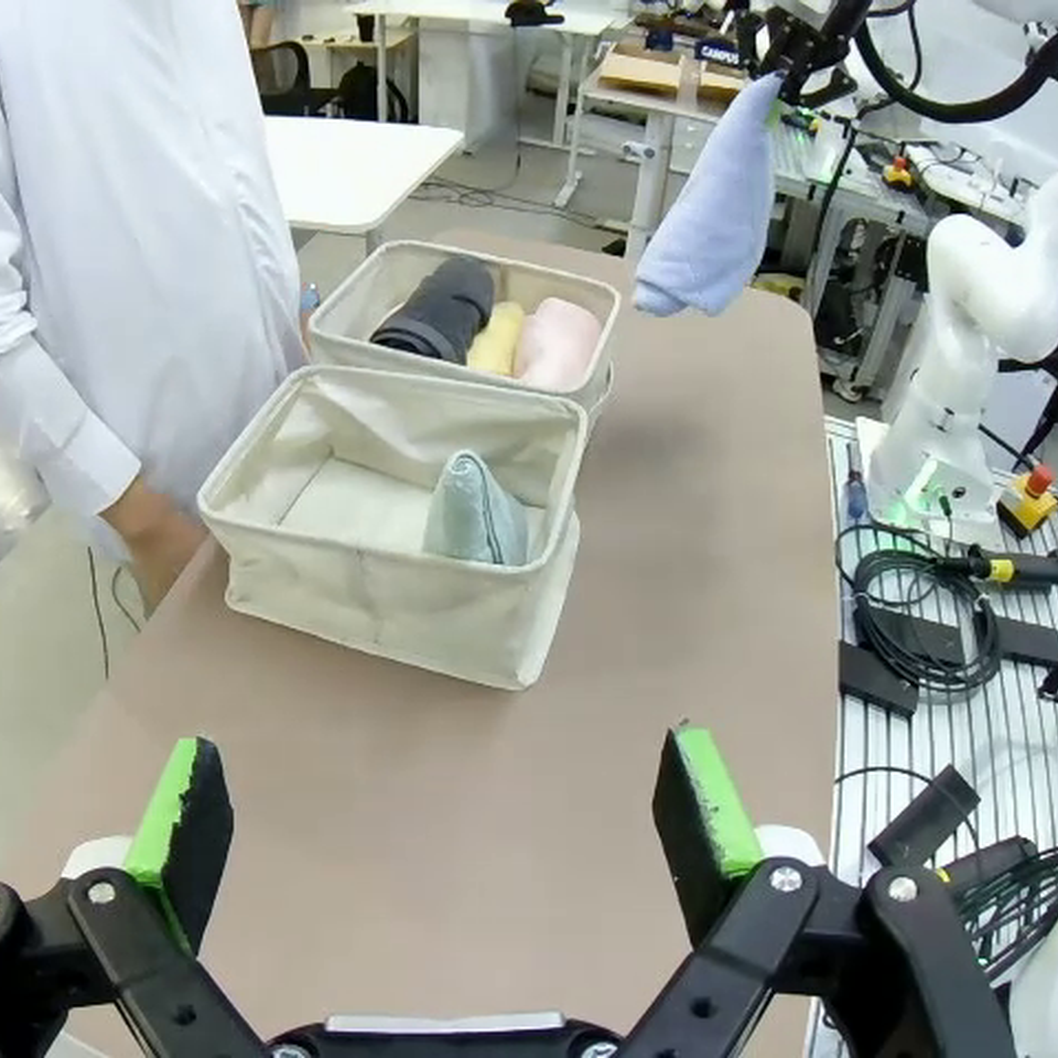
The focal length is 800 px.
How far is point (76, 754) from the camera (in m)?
0.58
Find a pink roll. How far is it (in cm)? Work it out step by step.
Pixel: (560, 336)
Edge pixels: (521, 334), (594, 358)
Apparent span = √((594 − 521)² + (358 − 334)²) = 77 px
Physical span ≈ 8.2 cm
Depth = focal length × physical span / apparent span = 800 × 8.2 / 77 = 85.2 cm
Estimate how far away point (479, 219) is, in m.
3.48
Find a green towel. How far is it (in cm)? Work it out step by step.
Pixel: (477, 523)
Edge pixels: (473, 561), (489, 470)
Apparent span = √((489 − 473)² + (561 − 470)²) = 92 px
Physical span ≈ 6.7 cm
Depth = focal length × physical span / apparent span = 800 × 6.7 / 92 = 58.3 cm
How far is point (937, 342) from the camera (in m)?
0.87
